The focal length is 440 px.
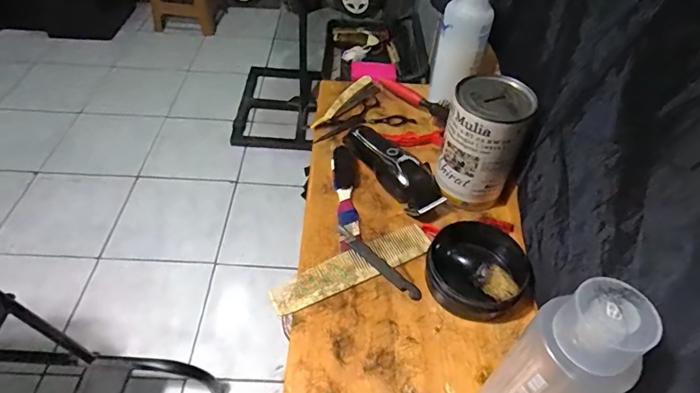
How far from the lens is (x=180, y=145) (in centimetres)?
197.0

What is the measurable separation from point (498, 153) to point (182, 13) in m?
2.60

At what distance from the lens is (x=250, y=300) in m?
1.53

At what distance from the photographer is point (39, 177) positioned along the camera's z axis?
174.4cm

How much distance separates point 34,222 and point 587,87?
6.082 feet

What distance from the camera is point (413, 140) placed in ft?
2.02

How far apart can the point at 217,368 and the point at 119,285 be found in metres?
0.43

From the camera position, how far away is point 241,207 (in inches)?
66.01

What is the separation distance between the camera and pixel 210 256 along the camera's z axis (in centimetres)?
154.4

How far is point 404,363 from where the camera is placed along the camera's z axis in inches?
16.20

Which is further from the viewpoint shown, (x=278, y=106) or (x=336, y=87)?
(x=278, y=106)

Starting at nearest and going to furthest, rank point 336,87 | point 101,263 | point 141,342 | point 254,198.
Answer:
point 336,87 < point 141,342 < point 101,263 < point 254,198

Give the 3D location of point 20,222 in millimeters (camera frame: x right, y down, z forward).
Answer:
(-1206, 96, 1605)

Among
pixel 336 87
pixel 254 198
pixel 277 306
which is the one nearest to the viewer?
pixel 277 306

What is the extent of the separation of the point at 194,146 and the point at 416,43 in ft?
3.66

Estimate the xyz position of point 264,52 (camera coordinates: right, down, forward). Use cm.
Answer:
(-52.0, -88.1, 268.2)

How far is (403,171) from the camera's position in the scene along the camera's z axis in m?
0.53

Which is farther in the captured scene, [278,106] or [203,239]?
[278,106]

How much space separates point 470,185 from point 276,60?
7.693 ft

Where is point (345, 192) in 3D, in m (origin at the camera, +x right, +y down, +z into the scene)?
(-0.006, -0.006, 0.552)

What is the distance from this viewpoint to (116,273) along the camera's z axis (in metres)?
1.47

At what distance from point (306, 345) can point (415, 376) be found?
106 mm

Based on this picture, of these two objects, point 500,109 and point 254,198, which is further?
point 254,198
